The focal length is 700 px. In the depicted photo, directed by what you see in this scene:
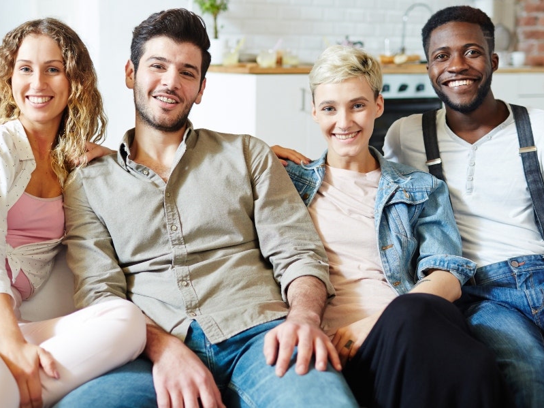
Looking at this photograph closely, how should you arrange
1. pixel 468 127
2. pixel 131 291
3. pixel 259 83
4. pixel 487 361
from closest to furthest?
pixel 487 361, pixel 131 291, pixel 468 127, pixel 259 83

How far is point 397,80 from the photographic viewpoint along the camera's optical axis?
3986 millimetres

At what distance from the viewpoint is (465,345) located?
1321 millimetres

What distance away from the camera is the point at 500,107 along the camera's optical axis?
1929 millimetres

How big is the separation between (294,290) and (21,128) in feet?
2.40

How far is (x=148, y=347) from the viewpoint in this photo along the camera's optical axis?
1.45 m

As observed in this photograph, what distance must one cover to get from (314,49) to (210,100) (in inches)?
36.8

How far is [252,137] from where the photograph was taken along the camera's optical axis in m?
1.79

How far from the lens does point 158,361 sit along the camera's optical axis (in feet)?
4.58

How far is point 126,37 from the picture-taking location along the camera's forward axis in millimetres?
3932

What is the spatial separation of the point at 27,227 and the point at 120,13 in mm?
2566

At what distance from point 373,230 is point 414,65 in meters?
2.56

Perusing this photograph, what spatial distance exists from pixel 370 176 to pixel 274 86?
6.18 feet

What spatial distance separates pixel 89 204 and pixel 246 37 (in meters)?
2.82

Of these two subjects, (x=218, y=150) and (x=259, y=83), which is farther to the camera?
(x=259, y=83)

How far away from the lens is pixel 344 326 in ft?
5.19

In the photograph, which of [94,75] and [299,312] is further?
[94,75]

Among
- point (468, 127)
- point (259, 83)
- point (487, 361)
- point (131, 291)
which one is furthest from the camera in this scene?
point (259, 83)

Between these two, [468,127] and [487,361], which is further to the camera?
[468,127]

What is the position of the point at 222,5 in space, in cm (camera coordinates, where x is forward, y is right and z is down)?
(395, -28, -112)

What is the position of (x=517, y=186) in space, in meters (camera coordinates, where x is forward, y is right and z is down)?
(1.82, 0.64, -0.05)

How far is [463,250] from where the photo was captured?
1836 millimetres

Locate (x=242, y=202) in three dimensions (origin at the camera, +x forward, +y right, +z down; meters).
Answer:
(1.68, -0.07, 0.00)
